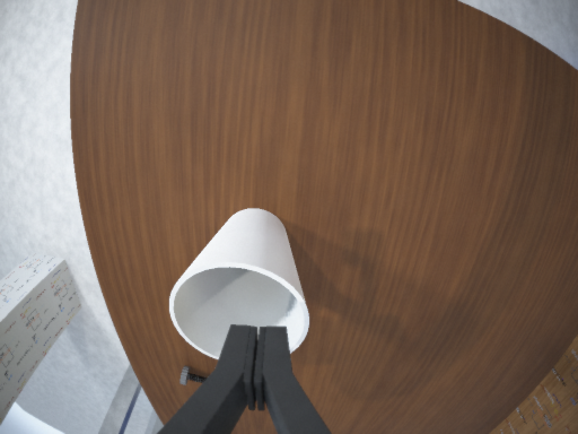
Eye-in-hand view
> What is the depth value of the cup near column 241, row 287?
24.1 centimetres.
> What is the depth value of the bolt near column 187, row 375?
33.1 centimetres.
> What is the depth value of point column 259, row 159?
23.5 centimetres.
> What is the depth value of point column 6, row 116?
81.3 centimetres.
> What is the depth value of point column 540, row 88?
19.8 centimetres.
